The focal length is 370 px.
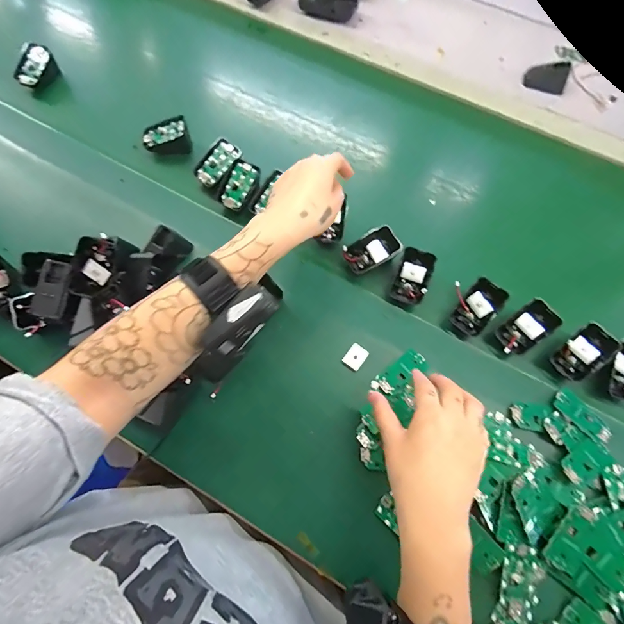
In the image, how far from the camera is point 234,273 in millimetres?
333

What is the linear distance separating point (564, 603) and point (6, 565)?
46.3 centimetres

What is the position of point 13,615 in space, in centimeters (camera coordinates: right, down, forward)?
(-13.5, 13.7, 16.6)

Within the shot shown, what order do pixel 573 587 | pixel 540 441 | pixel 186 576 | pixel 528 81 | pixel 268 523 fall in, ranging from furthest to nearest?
pixel 528 81 → pixel 268 523 → pixel 540 441 → pixel 573 587 → pixel 186 576

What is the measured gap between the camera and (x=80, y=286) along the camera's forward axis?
0.42m

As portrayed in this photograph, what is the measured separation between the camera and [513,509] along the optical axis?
36.4cm

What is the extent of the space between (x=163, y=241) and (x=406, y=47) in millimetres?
573

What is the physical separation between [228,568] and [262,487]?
0.18m

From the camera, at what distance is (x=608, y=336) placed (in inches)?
16.74

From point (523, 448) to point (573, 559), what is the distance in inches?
4.13

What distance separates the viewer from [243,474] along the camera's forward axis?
0.50 meters

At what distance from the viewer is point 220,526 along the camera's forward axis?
0.37 meters

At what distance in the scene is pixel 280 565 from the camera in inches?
15.03

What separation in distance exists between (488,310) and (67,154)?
0.63 metres

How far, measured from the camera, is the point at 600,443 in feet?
1.32

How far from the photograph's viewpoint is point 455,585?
274 millimetres

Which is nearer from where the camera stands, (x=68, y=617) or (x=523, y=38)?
(x=68, y=617)

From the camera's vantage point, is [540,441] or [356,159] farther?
[356,159]

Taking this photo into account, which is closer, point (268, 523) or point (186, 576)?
point (186, 576)

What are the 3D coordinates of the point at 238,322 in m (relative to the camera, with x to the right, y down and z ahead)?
(-0.061, 0.009, 0.307)

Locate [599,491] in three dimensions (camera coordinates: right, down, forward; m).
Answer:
(0.304, 0.189, 0.388)

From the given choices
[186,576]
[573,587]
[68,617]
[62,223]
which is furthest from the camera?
[62,223]

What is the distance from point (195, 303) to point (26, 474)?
0.520 ft
